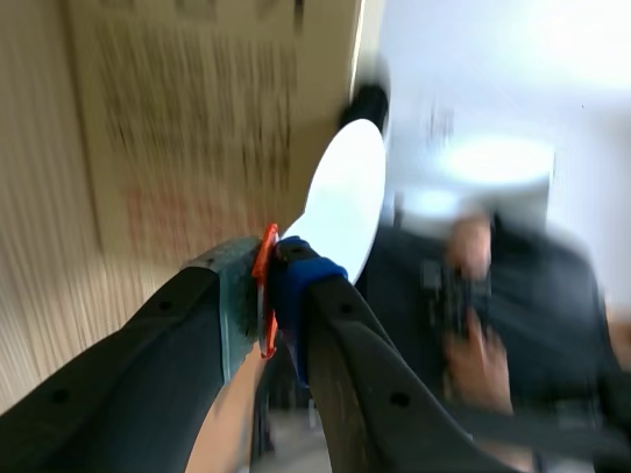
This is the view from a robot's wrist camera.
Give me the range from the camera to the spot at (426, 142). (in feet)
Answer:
About 9.1 feet.
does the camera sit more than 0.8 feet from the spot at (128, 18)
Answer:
nope
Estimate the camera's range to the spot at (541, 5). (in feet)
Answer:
Close to 5.7 feet.
